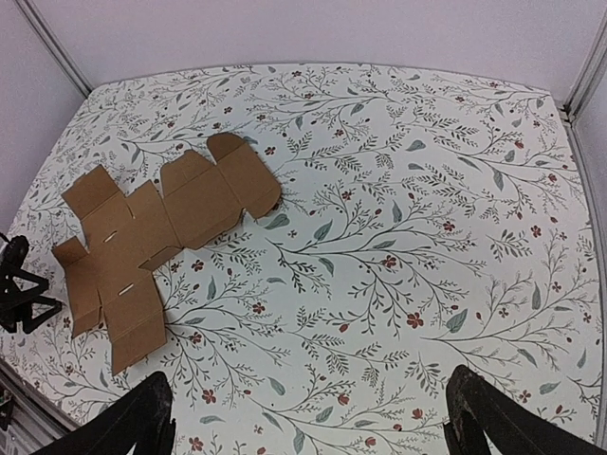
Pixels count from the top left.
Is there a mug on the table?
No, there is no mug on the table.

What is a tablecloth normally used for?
Covering and protecting a table

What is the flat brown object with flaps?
It is an unfolded piece of cardboard, like a flattened box.

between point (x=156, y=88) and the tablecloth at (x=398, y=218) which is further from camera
Point (x=156, y=88)

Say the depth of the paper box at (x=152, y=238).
0.440 meters

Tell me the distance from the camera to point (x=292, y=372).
0.330 meters

